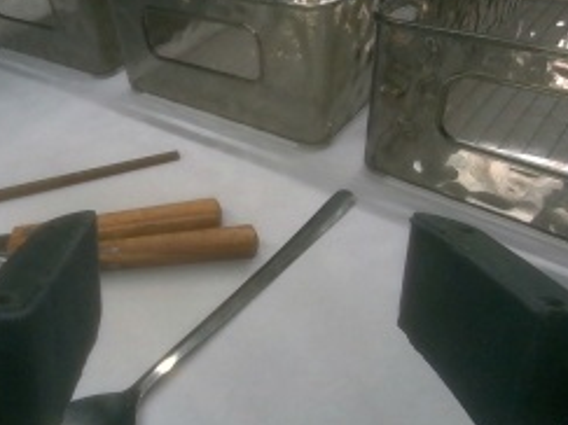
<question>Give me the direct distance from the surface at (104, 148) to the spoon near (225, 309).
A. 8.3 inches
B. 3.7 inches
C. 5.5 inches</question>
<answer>C.</answer>
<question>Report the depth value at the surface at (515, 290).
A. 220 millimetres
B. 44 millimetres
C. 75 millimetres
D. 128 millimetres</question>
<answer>C.</answer>
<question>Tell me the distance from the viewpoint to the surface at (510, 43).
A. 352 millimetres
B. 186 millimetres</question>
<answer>B.</answer>
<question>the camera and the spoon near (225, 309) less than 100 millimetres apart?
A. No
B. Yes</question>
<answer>A.</answer>
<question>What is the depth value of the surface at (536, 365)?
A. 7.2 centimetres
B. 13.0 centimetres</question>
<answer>A.</answer>
